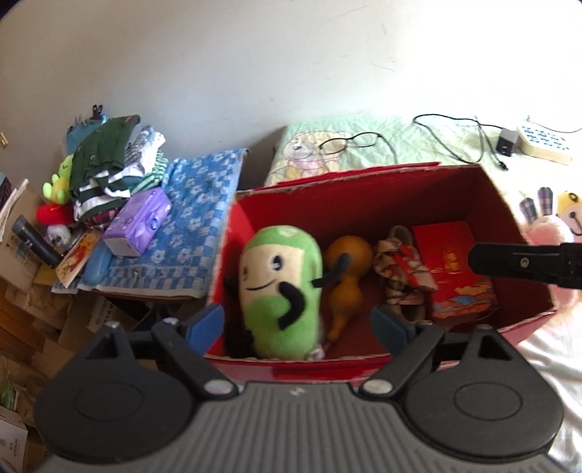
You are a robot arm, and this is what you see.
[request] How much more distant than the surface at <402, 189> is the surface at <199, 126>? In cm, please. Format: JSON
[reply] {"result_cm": 40.5}
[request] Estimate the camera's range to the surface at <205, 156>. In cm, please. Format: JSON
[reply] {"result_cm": 67.2}
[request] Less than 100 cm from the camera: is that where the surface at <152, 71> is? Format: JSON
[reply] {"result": true}
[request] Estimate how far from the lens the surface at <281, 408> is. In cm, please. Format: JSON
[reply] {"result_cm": 5.3}
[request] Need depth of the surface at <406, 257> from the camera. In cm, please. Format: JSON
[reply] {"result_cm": 28.6}
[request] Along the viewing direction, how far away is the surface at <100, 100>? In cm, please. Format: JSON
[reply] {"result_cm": 60.1}
